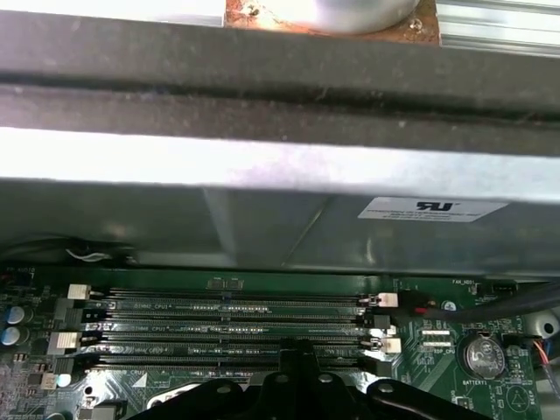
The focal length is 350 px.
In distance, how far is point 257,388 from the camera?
0.106m

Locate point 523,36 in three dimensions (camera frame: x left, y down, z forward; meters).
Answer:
(-0.193, -0.141, 0.271)

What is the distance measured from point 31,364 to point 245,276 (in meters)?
0.106

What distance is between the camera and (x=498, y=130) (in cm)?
3.9

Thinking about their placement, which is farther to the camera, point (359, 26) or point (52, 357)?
point (359, 26)

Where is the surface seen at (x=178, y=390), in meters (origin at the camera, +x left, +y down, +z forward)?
(0.047, 0.082, 0.160)

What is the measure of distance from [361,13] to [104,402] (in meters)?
0.268

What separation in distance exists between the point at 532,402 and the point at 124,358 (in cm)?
20.4

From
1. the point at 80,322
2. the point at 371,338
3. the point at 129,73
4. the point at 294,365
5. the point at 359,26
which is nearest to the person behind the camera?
the point at 129,73

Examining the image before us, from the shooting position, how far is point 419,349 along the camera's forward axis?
0.176 metres

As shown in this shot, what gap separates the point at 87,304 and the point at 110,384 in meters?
0.039

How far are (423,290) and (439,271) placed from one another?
0.048 ft

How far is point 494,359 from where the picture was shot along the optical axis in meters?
0.173

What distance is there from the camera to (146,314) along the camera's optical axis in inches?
6.60

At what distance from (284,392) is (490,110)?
86 millimetres

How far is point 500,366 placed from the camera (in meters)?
0.172

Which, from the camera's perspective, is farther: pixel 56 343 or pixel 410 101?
pixel 56 343

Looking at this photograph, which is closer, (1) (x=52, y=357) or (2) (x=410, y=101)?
(2) (x=410, y=101)

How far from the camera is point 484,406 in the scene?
0.563ft

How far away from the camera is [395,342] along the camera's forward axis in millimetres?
165

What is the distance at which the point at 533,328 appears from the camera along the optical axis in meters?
0.188

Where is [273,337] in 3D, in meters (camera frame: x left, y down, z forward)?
(0.003, 0.060, 0.168)

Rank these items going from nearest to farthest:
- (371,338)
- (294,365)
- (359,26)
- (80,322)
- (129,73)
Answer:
(129,73), (294,365), (80,322), (371,338), (359,26)
